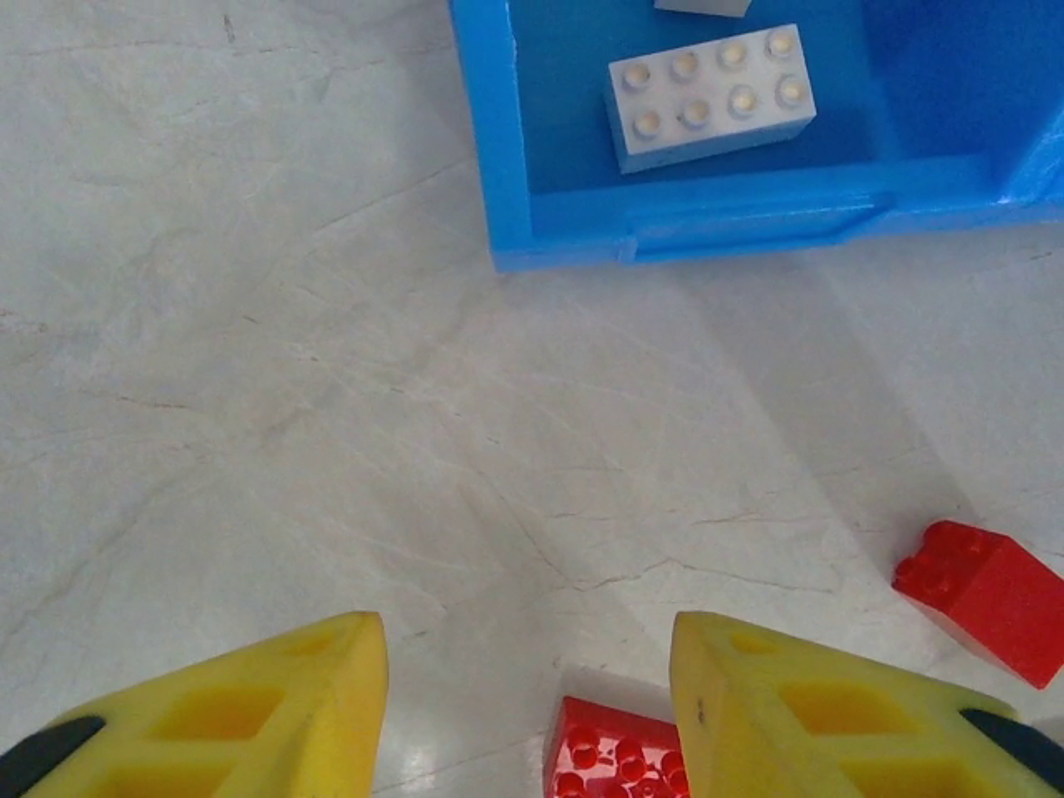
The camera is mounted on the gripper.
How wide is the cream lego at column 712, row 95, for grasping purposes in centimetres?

3.5

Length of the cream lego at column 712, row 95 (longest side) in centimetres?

6.5

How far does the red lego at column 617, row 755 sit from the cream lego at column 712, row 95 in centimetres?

22.0

